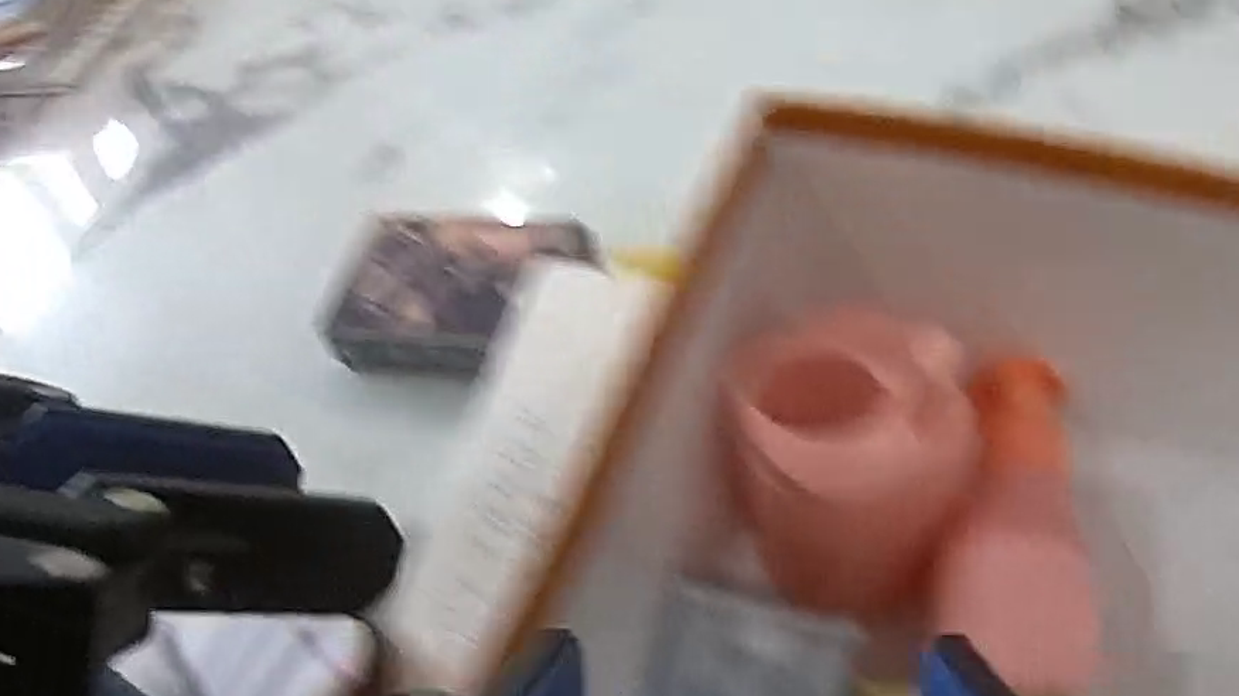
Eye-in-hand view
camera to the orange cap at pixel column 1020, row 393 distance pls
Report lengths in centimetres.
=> 29.2 cm
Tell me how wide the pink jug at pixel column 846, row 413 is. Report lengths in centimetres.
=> 5.9 cm
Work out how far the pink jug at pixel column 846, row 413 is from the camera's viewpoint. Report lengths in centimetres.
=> 26.2 cm
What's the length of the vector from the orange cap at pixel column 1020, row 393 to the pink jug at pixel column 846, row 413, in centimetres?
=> 6.0 cm
